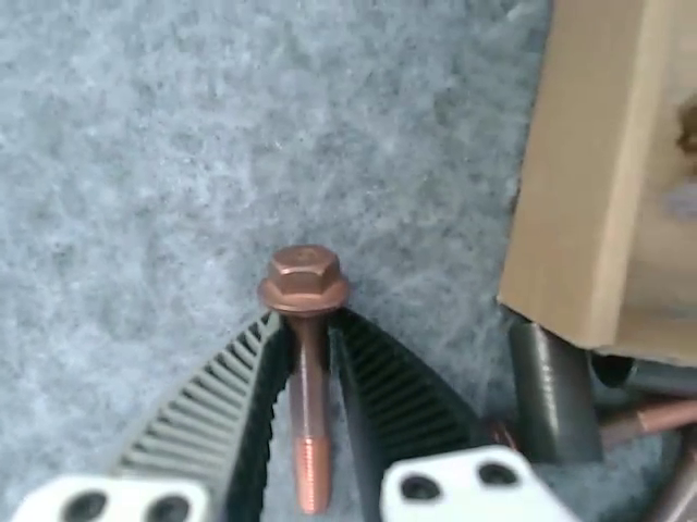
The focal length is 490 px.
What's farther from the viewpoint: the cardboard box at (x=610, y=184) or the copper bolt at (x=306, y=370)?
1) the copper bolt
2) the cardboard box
1

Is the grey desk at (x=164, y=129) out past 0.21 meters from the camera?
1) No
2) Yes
1

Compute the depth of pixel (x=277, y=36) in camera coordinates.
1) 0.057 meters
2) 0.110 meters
2

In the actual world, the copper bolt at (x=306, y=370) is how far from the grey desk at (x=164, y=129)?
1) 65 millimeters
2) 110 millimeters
1

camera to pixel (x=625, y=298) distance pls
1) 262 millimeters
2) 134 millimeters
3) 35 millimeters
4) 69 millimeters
2

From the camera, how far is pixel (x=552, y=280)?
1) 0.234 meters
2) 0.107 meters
2

